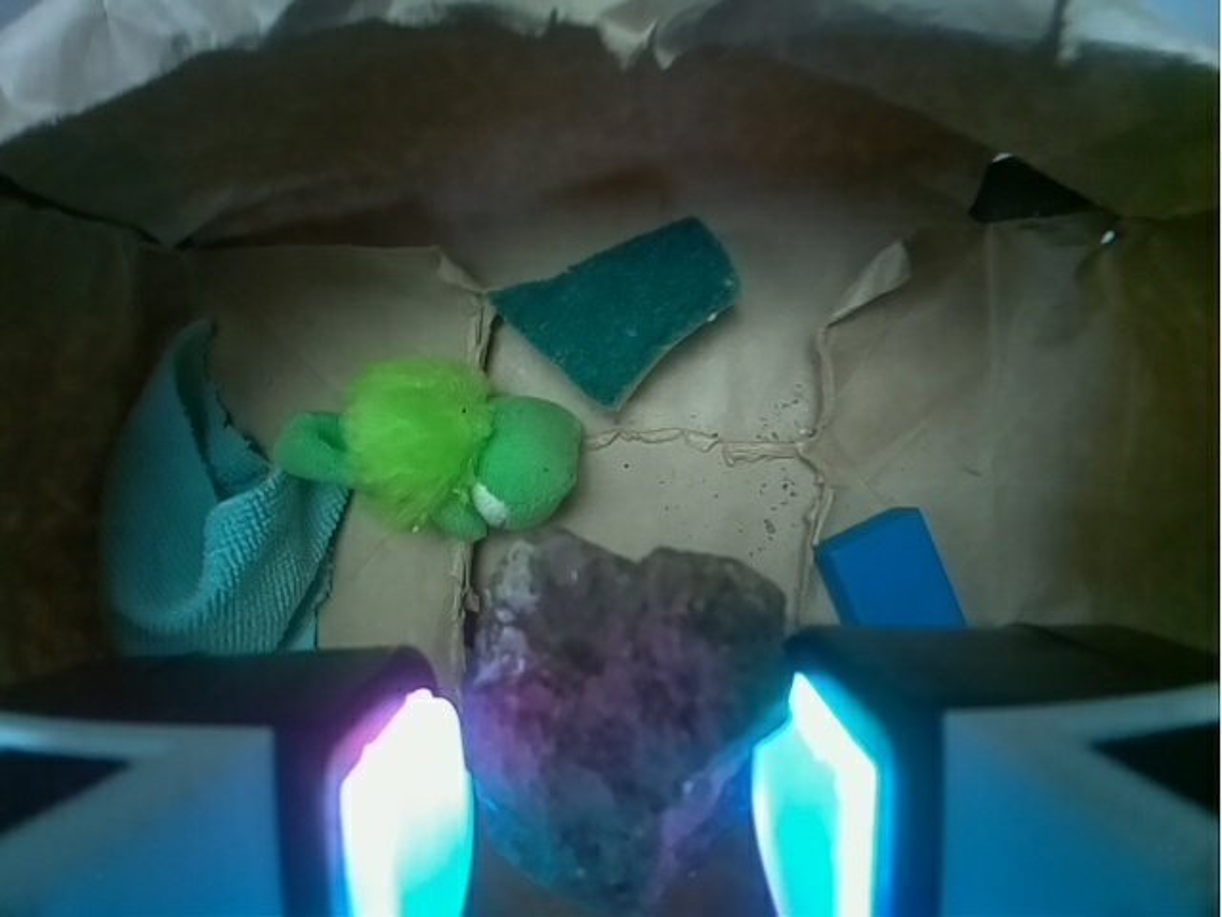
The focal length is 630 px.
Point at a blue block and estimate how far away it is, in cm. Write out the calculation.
Pixel: (881, 568)
Edge pixels: (837, 605), (939, 562)
Apparent span = √((939 - 837)² + (605 - 562)²) = 111 px
Real span ≈ 3.0 cm
Depth = focal length × real span / apparent span = 630 × 3.0 / 111 = 17.0 cm
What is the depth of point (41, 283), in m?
0.139
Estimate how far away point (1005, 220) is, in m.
0.163
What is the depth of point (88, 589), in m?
0.164
